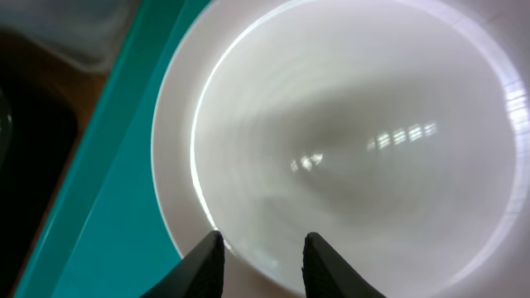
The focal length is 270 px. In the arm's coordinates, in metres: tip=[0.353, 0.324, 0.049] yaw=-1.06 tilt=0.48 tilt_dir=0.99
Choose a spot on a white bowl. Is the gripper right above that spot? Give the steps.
White bowl: at (341, 122)
Spot straight below the gripper: (278, 221)
Gap right in the picture ≈ 0.029 m
Gap up in the picture ≈ 0.047 m
Picture right, in the arm's axes = (cos(yaw), sin(yaw)) = (cos(-1.06), sin(-1.06)) = (0.489, -0.872)
Picture up, in the arm's axes = (-sin(yaw), cos(yaw)) = (0.872, 0.489)
Move = gap right * picture right + gap up * picture up = 0.029 * (0.489, -0.872) + 0.047 * (0.872, 0.489) = (0.055, -0.002) m
Target = tip + move = (0.353, 0.324) + (0.055, -0.002) = (0.408, 0.322) m
Length of the move = sqrt(0.055^2 + (-0.002)^2) = 0.055 m
Lined up (within 0.02 m)? 0.055 >= 0.02, so no
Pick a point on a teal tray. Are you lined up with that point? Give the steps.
Teal tray: at (103, 255)
Spot straight below the gripper: (278, 221)
Gap right in the picture ≈ -0.120 m
Gap up in the picture ≈ -0.038 m
Picture right, in the arm's axes = (cos(yaw), sin(yaw)) = (cos(-1.06), sin(-1.06)) = (0.489, -0.872)
Picture up, in the arm's axes = (-sin(yaw), cos(yaw)) = (0.872, 0.489)
Move = gap right * picture right + gap up * picture up = -0.120 * (0.489, -0.872) + (-0.038) * (0.872, 0.489) = (-0.092, 0.086) m
Target = tip + move = (0.353, 0.324) + (-0.092, 0.086) = (0.261, 0.410) m
Length of the move = sqrt((-0.092)^2 + 0.086^2) = 0.126 m
Lined up (within 0.02 m)? 0.126 >= 0.02, so no
